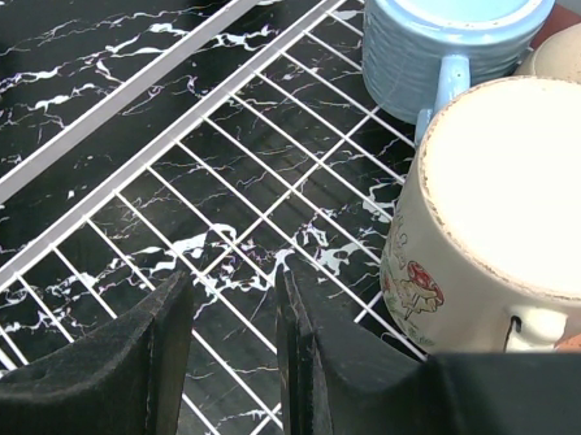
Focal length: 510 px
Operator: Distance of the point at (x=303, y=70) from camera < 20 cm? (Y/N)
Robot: N
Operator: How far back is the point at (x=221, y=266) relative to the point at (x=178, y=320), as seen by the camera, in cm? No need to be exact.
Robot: 22
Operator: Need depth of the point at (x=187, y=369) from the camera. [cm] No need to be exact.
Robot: 32
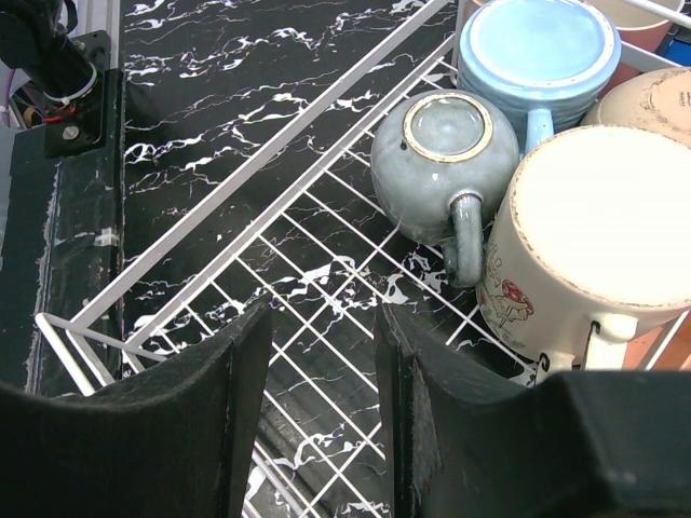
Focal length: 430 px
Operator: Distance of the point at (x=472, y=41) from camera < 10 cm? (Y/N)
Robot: N
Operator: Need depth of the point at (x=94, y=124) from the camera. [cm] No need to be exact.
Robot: 48
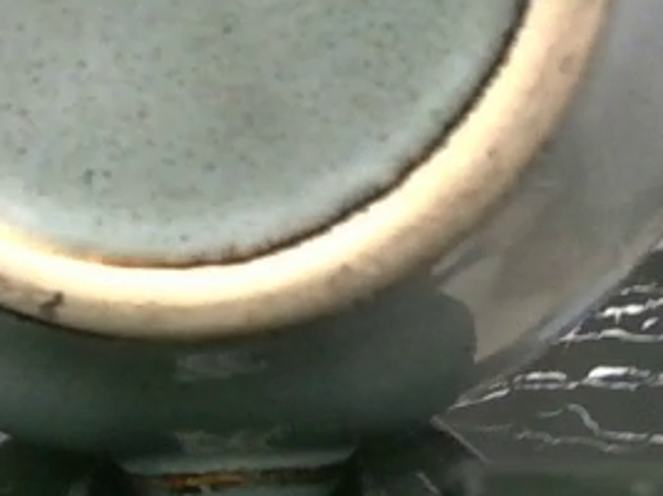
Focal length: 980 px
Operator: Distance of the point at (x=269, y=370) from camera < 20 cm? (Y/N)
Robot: Y
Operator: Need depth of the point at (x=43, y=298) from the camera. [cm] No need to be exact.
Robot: 7
